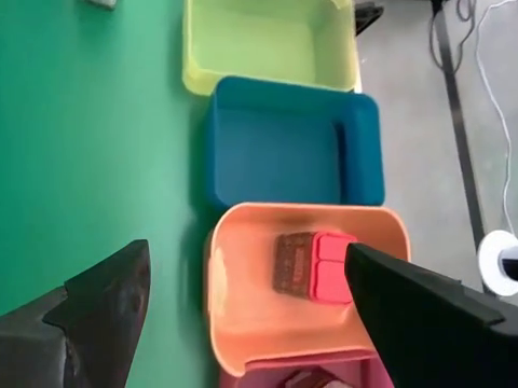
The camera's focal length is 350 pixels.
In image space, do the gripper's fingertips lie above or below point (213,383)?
Above.
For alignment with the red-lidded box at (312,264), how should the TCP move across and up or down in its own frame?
7.1 cm to the right; 11.1 cm down.
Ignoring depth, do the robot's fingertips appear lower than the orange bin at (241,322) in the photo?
No.
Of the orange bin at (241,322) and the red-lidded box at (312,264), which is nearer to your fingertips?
The red-lidded box.
